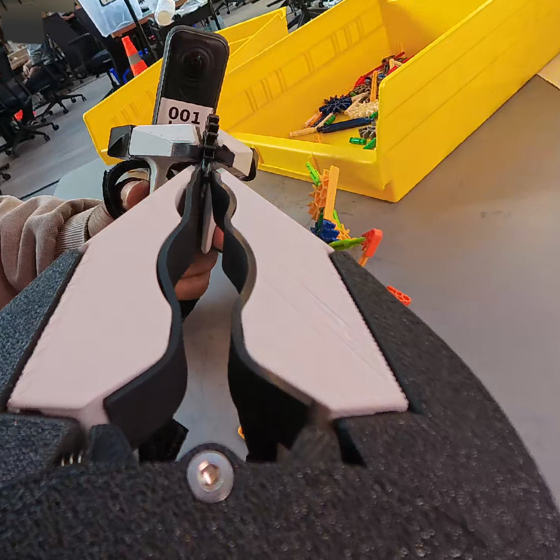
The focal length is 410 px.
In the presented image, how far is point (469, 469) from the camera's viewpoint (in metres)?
0.07

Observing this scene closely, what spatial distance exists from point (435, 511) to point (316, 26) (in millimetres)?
506

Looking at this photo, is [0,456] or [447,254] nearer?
[0,456]

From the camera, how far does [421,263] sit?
0.924 feet

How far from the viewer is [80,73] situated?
12.275 feet

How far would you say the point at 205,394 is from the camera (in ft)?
0.84

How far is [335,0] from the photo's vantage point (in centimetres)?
372.3

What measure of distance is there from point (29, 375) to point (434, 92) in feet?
1.03

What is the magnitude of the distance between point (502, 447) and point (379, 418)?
0.055 ft

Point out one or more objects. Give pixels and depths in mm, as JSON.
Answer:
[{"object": "grey table", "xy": [513, 282], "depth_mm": 253}]

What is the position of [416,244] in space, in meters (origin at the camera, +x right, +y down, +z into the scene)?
(0.089, -0.028, 0.294)

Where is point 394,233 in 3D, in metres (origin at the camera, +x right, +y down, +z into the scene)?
(0.078, -0.037, 0.308)

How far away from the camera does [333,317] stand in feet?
0.28

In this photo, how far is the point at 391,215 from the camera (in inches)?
12.67

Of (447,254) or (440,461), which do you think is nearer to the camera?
(440,461)

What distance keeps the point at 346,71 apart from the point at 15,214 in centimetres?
41.4

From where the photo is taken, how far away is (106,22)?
2352 mm
